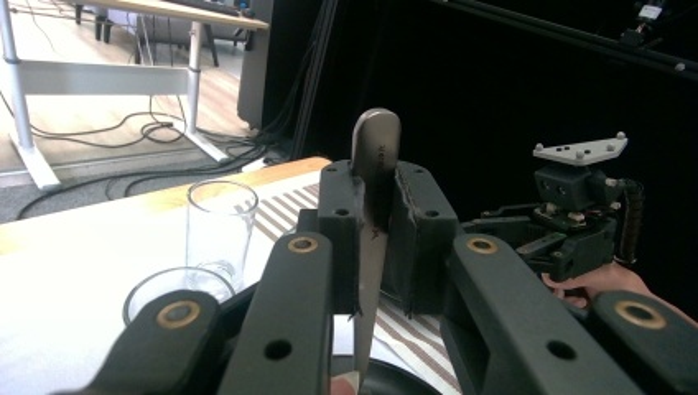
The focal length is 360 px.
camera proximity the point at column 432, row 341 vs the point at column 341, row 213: the point at column 341, row 213
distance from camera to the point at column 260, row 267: 42 centimetres
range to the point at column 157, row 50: 293 centimetres
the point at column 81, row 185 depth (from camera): 147 centimetres
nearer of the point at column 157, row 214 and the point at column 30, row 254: the point at column 30, row 254
